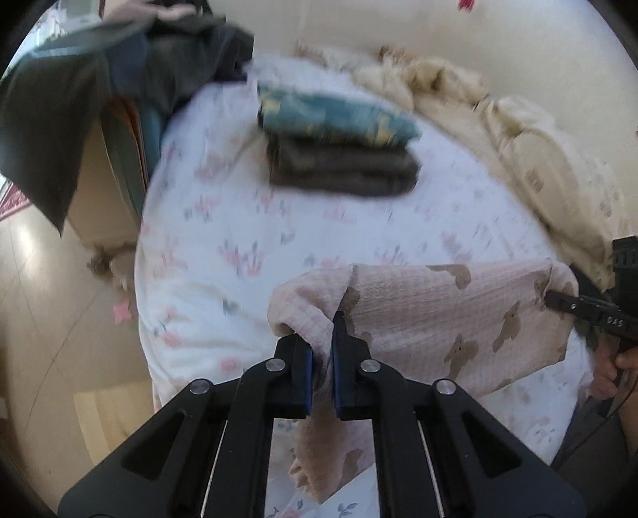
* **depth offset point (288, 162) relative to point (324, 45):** -0.710 metres
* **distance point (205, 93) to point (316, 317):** 0.707 metres
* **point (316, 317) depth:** 0.103 metres
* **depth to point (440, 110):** 0.788 metres
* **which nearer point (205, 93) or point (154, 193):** point (154, 193)
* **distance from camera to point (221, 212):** 0.318 metres
